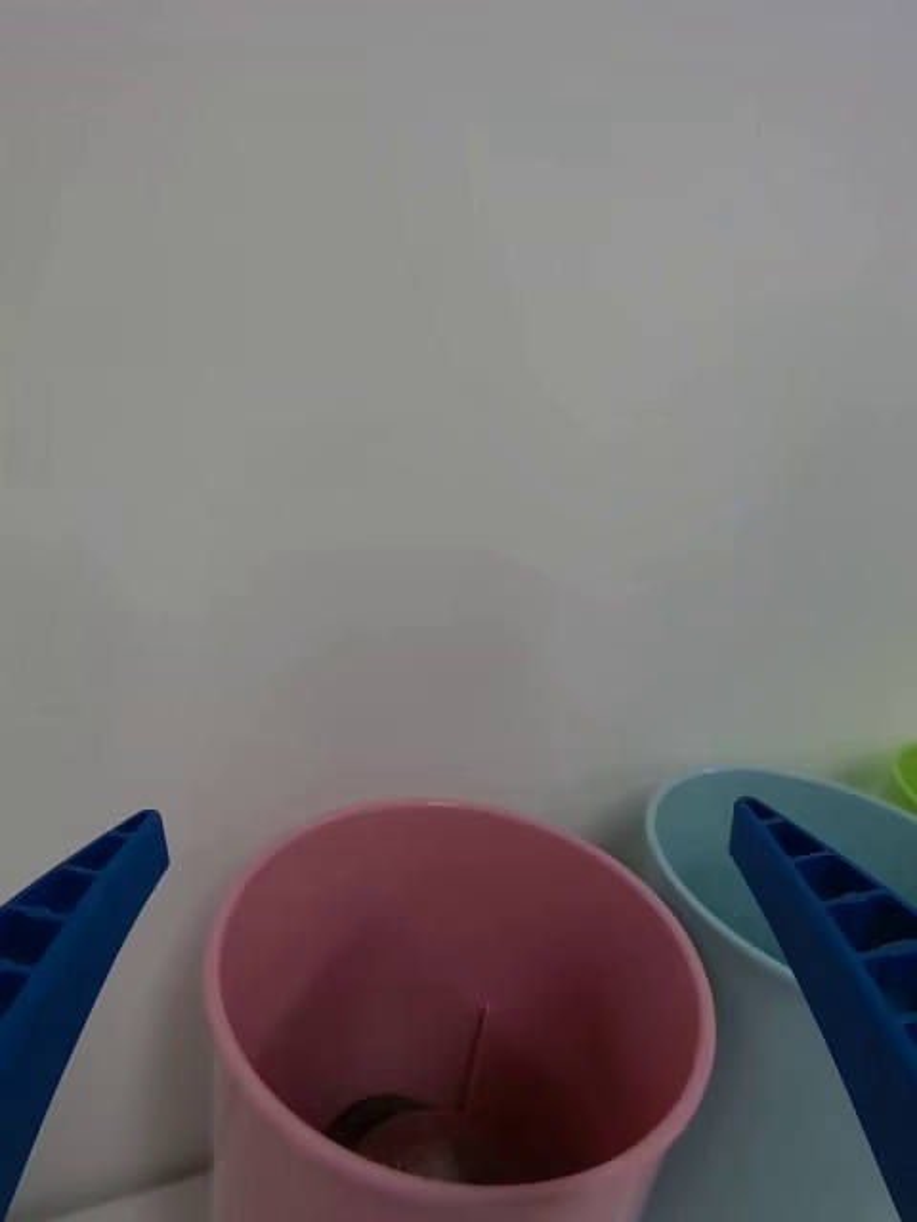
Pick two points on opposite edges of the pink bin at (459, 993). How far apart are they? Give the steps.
Real span ~ 15.5 cm
Edge pixels: (207, 1011), (713, 1011)
Span in the image = 713 - 207 = 506 px
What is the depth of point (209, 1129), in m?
0.373
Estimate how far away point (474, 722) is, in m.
0.335
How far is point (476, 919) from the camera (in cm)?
33.0
